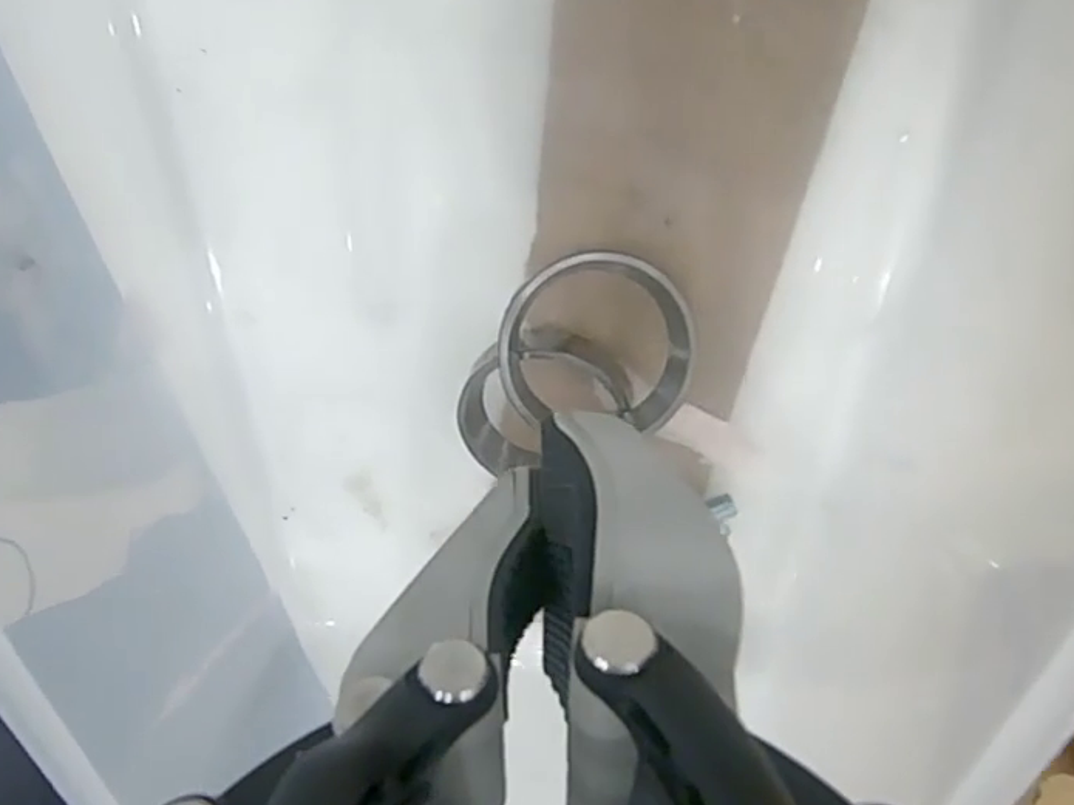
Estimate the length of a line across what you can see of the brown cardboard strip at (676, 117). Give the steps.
Physical size ≈ 6.0 cm
Opposite edges: (547, 93), (822, 144)
Size in pixels = √((822 - 547)² + (144 - 93)²) = 280 px
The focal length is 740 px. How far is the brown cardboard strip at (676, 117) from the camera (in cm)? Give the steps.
Distance = focal length · physical size / size in pixels = 740 · 6.0 / 280 = 15.9 cm
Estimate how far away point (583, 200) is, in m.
0.172
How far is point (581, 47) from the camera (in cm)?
15.2
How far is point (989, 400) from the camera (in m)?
0.188
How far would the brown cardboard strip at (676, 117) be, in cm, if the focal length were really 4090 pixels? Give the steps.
Distance = focal length · physical size / size in pixels = 4090 · 6.0 / 280 = 87.6 cm
